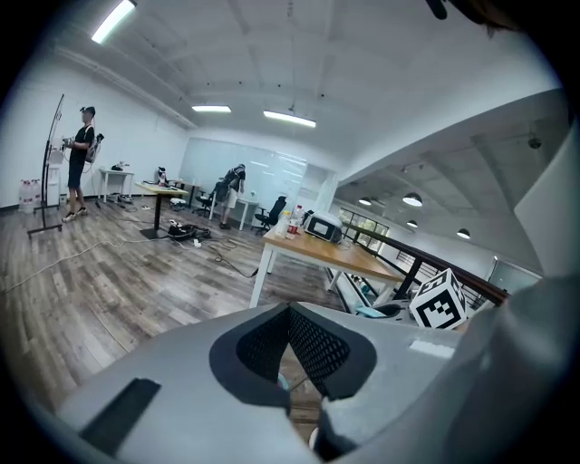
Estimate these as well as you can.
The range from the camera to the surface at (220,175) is 4019 mm.
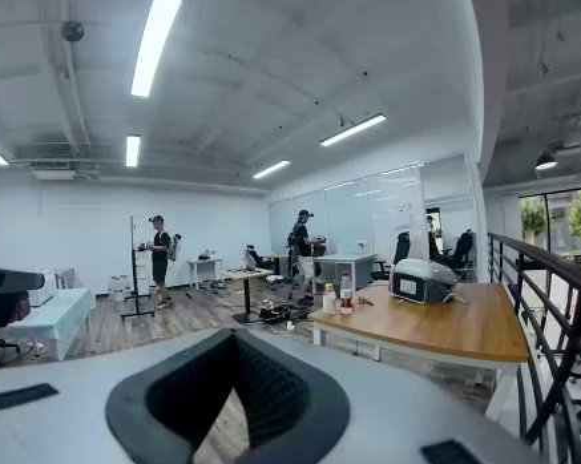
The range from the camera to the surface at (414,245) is 3792 mm.
